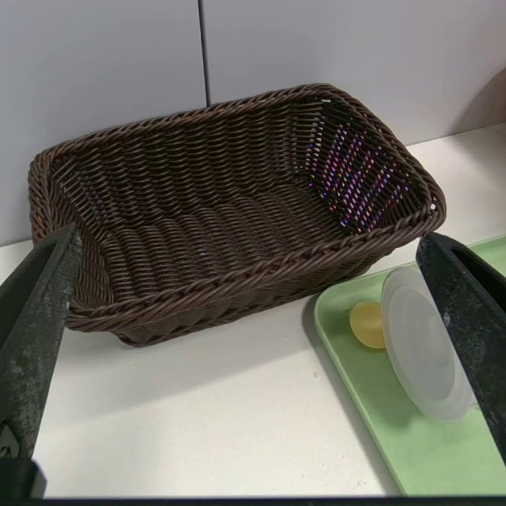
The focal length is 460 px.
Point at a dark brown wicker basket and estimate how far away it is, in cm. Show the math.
Location: (216, 238)
Edge pixels: (207, 106), (265, 309)
Span in pixels = √((265 - 207)² + (309 - 106)²) = 211 px
True span ≈ 19.1 cm
Distance = focal length × true span / span in pixels = 460 × 19.1 / 211 = 41.6 cm
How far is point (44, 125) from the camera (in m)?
0.390
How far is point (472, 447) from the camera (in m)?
0.309
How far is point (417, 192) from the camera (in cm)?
34.4
